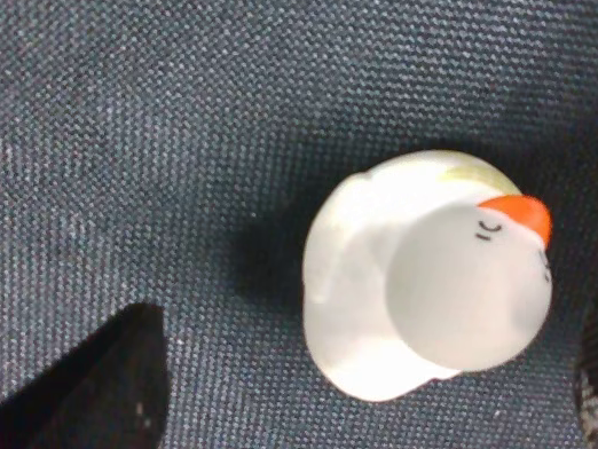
Edge to edge, how wide is the small white duck toy located at (x=424, y=284)? [millimetres] Return JSON.
Answer: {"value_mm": 45}
So how far away from us is the small white duck toy located at (x=424, y=284) in this picture? [millimetres] Return JSON.
Answer: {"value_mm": 112}
